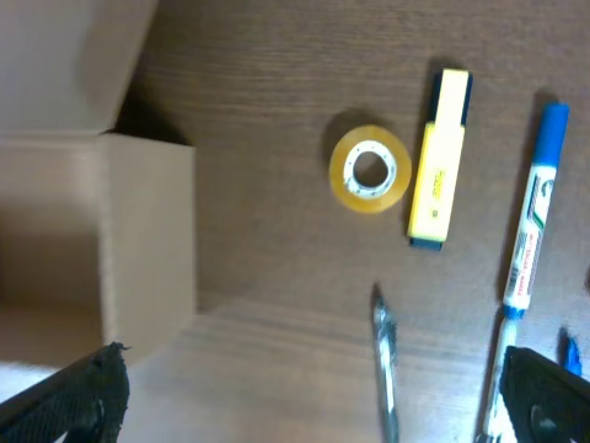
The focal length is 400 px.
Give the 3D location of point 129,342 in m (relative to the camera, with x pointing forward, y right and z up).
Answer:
(0.241, -0.097, -0.072)

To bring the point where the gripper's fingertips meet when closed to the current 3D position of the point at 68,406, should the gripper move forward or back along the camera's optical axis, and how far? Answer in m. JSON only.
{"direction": "back", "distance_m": 0.020}

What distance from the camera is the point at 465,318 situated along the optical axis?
27.9 cm

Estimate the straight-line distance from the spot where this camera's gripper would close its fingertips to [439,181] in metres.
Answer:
0.196

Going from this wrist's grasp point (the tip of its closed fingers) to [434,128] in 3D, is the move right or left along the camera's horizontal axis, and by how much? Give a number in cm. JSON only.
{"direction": "right", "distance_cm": 8.5}

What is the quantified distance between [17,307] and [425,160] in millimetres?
349

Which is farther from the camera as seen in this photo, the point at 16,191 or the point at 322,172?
the point at 16,191

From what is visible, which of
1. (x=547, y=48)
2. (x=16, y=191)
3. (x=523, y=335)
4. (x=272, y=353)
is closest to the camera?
(x=547, y=48)

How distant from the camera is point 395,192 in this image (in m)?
0.261

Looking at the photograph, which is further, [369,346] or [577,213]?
[369,346]

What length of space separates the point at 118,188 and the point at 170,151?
6.0 centimetres

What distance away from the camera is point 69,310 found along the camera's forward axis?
0.348 m

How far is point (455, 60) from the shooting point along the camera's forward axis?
25.8 cm

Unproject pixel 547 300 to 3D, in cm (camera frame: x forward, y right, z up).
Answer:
(26.5, 17.5, -5.5)

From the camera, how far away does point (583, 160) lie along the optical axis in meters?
0.249

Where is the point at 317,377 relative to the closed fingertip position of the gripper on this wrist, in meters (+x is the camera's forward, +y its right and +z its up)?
(0.215, 0.013, -0.086)

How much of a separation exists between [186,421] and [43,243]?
0.193 metres

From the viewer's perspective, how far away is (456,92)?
0.246 m

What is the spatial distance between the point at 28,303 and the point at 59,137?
0.197 metres

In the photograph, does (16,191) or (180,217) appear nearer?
(180,217)

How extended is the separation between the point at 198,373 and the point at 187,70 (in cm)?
23.9

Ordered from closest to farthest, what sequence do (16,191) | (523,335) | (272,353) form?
(523,335) < (272,353) < (16,191)

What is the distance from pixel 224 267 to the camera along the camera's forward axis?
12.38 inches

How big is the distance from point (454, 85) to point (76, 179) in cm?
29.5

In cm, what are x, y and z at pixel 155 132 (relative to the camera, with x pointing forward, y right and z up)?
(31.2, -10.7, 6.9)

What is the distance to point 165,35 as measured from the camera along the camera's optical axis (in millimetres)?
301

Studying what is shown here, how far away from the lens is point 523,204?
25.2 cm
